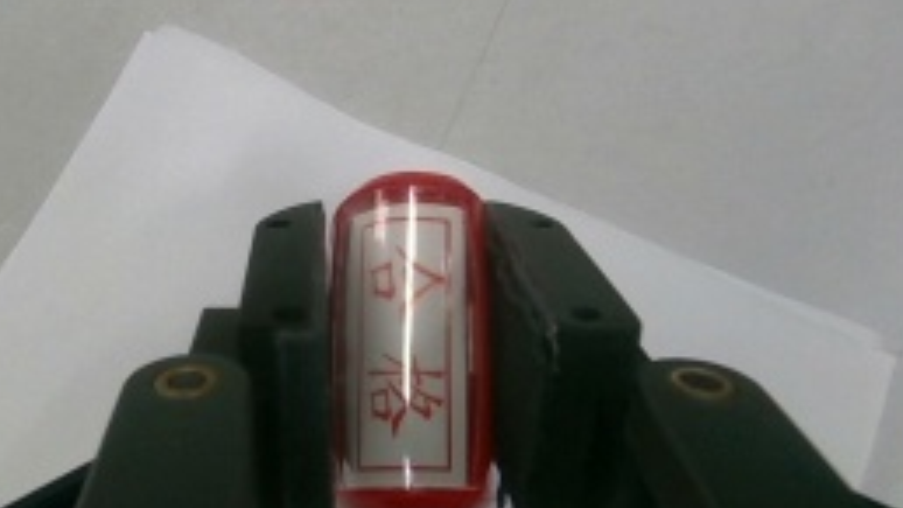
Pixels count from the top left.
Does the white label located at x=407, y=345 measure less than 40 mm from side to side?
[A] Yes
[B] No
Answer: A
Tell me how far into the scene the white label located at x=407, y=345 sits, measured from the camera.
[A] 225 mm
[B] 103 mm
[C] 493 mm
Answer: B
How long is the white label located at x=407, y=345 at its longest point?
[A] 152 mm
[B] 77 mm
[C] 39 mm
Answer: C
